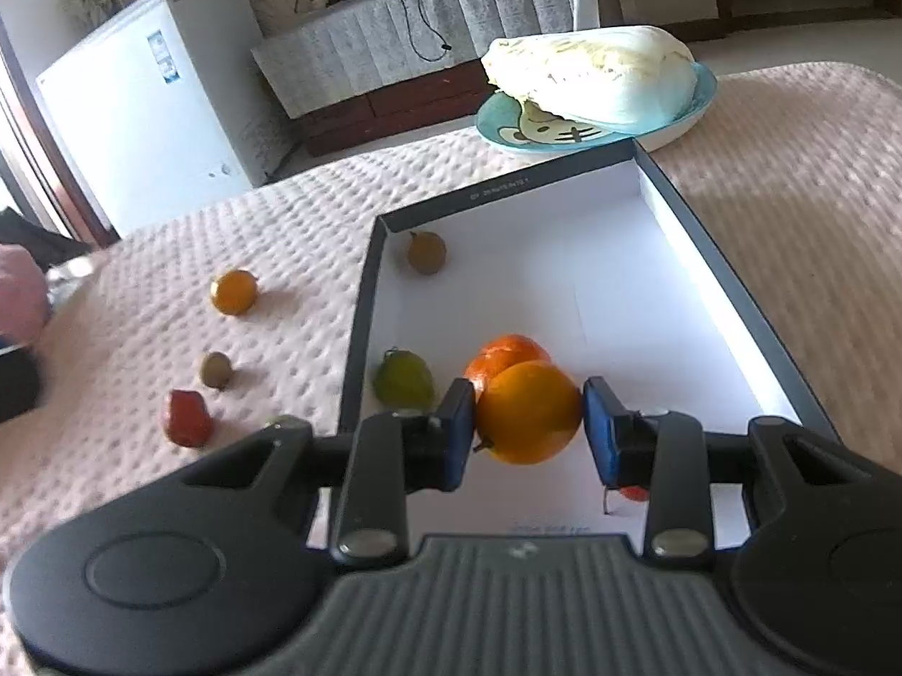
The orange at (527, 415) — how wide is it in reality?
~1 in
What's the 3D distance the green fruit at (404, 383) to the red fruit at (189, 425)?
~6 in
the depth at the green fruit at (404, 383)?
~9 in
